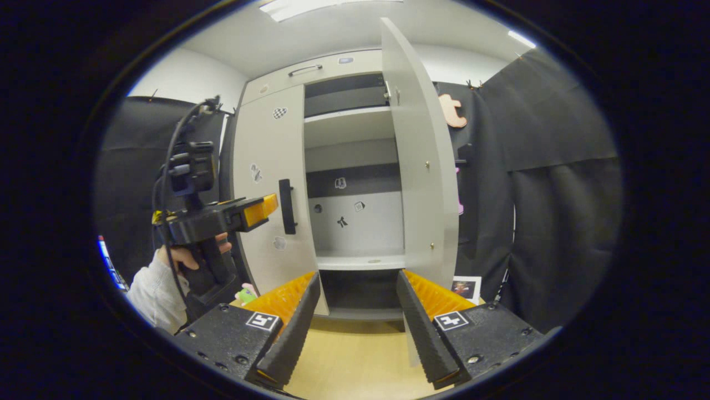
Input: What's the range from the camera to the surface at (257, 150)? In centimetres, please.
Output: about 42.9 centimetres
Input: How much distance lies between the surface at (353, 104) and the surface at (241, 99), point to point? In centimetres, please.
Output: about 42.4 centimetres
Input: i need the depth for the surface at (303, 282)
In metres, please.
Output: about 0.127 metres
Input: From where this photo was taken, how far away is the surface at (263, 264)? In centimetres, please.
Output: about 47.0 centimetres
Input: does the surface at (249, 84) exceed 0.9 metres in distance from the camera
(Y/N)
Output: N
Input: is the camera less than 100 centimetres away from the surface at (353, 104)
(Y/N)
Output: Y
